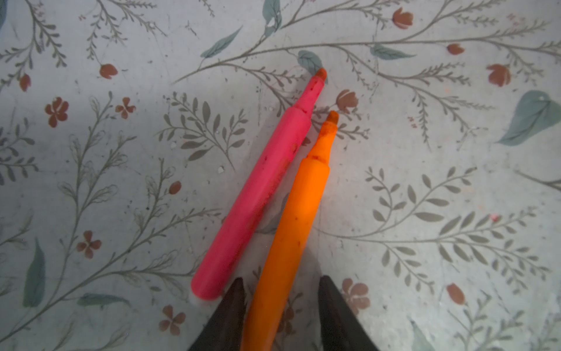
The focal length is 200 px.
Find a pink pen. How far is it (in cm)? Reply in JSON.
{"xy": [219, 263], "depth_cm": 9.0}
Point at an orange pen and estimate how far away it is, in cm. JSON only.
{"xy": [304, 198], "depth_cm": 8.9}
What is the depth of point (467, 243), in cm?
9.5
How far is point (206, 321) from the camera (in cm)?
10.1
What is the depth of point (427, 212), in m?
0.098
